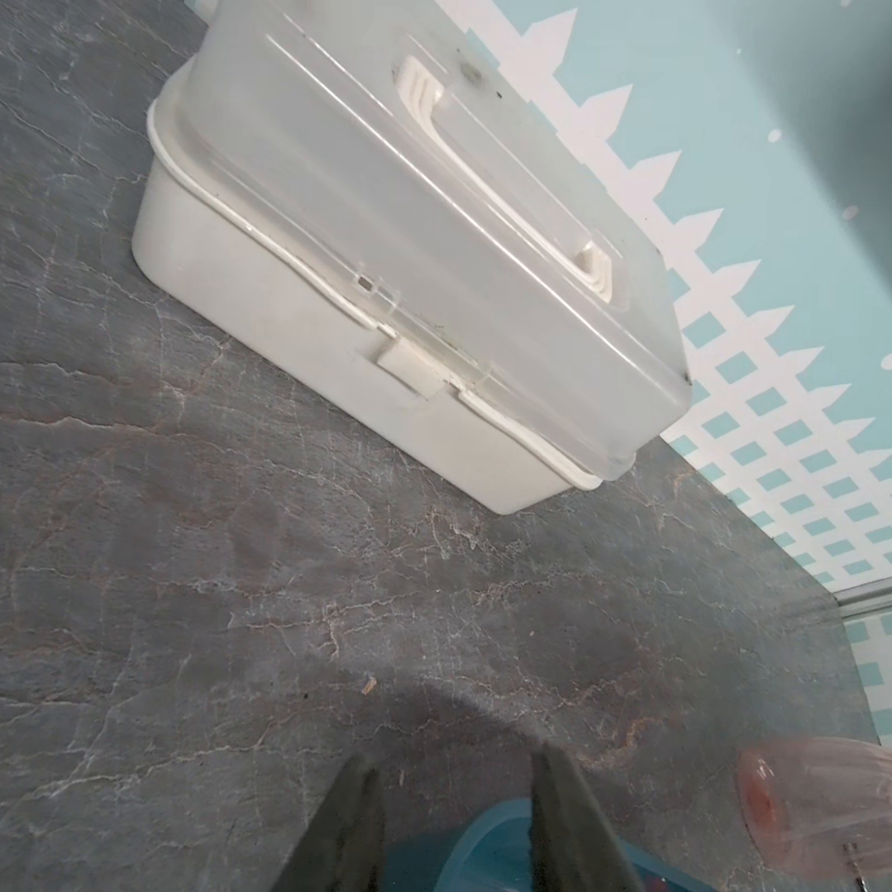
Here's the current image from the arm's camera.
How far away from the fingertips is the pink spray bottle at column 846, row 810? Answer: approx. 41.8 centimeters
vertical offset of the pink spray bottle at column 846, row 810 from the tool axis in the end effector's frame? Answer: down: 26.9 centimeters
